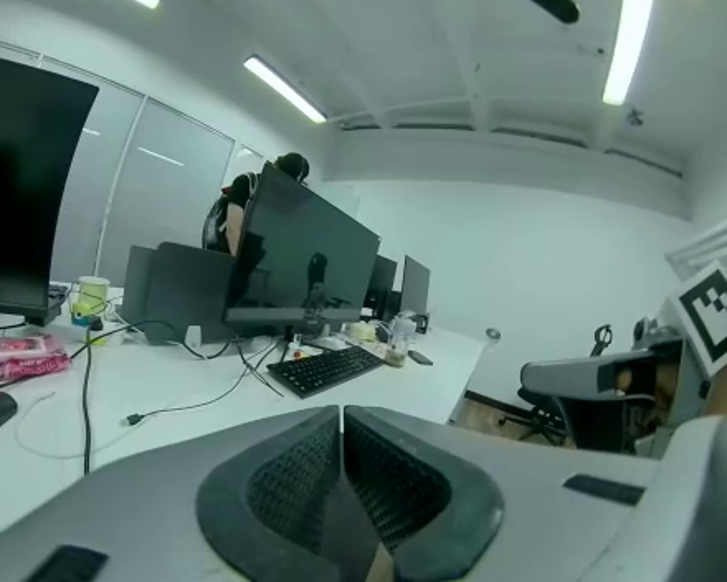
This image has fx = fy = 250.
Operator: Is distance camera to point (x=458, y=268) smaller than 5m?
Robot: Yes.
Operator: distance from camera to point (x=251, y=161)? Answer in metres. Round it.
Robot: 2.9
Operator: Guess how far point (x=235, y=109) is from the lens. Answer in metres. Round it.
Robot: 2.5
Operator: Does the gap between the lens and point (x=238, y=323) exceed 0.7m?
Robot: No.
Operator: I need to know: is point (x=144, y=100) over 1m from the camera?
Robot: Yes.
Operator: Please estimate how far point (x=238, y=323) lies from point (x=144, y=100). Answer in metres. Round it.
Robot: 3.0
Operator: Please report the distance between the lens and point (x=384, y=245). Answer in metres. Round it.
Robot: 3.4
